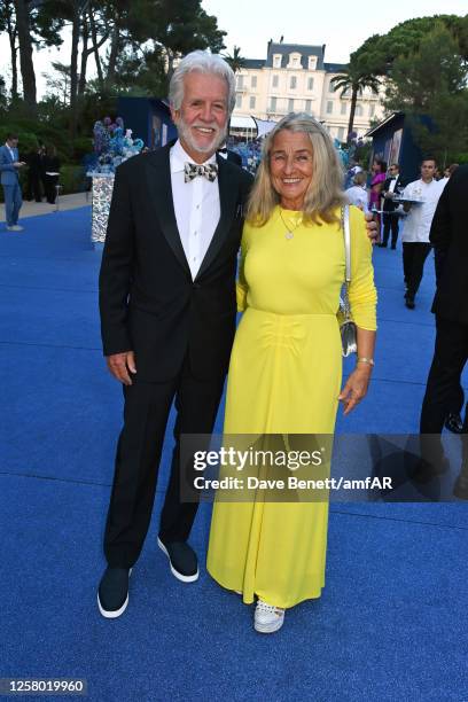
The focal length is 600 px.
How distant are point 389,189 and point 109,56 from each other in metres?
28.8

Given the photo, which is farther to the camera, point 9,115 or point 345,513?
point 9,115

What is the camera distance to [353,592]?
2492 millimetres

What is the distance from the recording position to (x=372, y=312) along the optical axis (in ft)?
7.20

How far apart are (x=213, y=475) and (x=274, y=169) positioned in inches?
65.9

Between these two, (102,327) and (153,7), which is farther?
(153,7)

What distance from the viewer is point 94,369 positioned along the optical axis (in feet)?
15.9

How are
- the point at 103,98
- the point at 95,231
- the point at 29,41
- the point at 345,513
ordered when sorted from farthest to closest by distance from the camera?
the point at 103,98 > the point at 29,41 > the point at 95,231 > the point at 345,513

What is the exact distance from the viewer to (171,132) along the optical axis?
3534 centimetres

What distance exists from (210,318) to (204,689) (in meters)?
1.24

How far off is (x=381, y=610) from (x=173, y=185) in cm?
182

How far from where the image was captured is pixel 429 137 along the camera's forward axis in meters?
29.2

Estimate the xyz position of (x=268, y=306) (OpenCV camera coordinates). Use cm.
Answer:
(12, -15, 208)

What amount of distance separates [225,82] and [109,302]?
0.84 meters

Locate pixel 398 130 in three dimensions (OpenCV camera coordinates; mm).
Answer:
(8324, -11167, 30391)

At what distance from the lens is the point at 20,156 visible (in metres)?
17.7

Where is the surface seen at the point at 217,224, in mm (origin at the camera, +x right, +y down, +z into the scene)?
(-58, -441, 2092)

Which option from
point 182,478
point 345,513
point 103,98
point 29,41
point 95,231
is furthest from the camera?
point 103,98

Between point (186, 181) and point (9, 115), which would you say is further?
point (9, 115)

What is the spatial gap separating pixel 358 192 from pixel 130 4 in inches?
981

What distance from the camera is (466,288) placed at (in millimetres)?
3123

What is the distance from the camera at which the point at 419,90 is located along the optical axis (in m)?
33.1

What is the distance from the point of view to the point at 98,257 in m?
10.1
